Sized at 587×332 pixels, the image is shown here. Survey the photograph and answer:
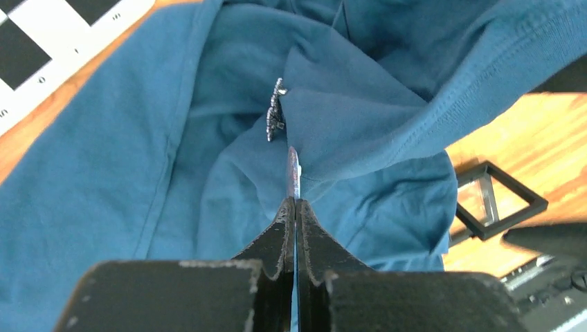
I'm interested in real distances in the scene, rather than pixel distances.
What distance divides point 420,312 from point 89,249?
0.909 feet

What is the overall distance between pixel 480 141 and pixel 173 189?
1.011ft

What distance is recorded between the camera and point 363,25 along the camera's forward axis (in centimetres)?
22.0

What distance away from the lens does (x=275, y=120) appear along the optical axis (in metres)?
0.213

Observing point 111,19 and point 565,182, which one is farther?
point 565,182

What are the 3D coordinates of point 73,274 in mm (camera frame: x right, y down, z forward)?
(-181, 84, 237)

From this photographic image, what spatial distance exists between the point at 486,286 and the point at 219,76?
0.234m

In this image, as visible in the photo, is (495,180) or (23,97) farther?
(495,180)

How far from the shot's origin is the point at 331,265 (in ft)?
0.244

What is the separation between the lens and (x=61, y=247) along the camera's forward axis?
23.1 cm

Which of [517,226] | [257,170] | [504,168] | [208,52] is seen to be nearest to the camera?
[517,226]

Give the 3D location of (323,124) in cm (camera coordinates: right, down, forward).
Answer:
(1.4, -2.5, 16.5)

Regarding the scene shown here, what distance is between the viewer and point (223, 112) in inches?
9.46

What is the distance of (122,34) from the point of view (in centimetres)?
22.8

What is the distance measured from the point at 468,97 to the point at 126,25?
0.242 m

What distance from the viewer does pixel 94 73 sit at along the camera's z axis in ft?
0.721

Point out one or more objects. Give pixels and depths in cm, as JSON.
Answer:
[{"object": "brooch", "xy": [275, 120], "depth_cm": 21.3}]

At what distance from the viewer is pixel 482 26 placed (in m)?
0.118
